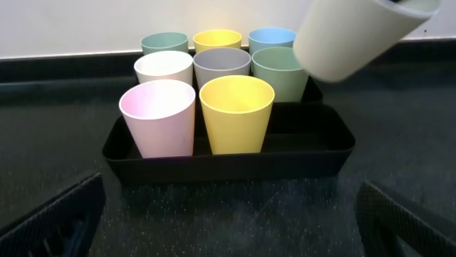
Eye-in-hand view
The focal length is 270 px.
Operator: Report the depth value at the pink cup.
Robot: 0.237 m
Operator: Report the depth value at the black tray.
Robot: 0.262 m
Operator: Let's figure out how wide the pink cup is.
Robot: 0.067 m
